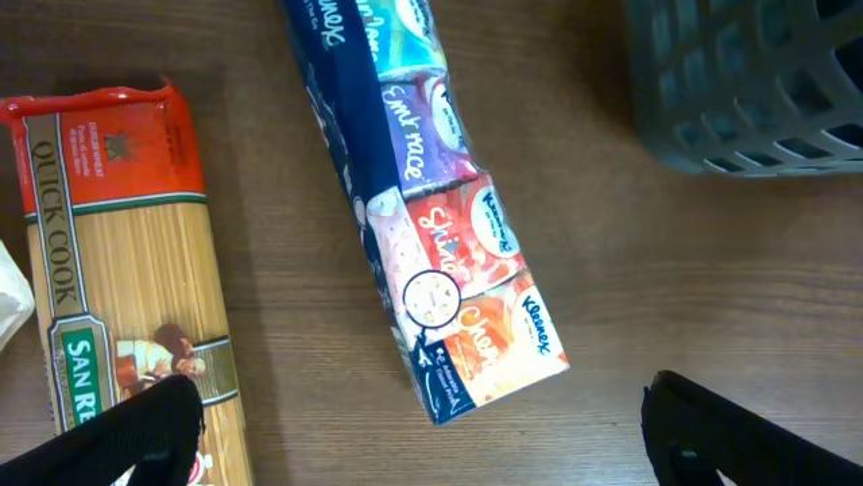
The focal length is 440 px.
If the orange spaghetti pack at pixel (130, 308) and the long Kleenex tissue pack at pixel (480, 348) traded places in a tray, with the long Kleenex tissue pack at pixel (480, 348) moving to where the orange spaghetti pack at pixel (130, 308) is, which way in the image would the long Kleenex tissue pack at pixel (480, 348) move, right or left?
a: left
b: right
a: left
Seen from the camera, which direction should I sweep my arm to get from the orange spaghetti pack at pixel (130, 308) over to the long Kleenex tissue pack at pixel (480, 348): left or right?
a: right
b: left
a: right
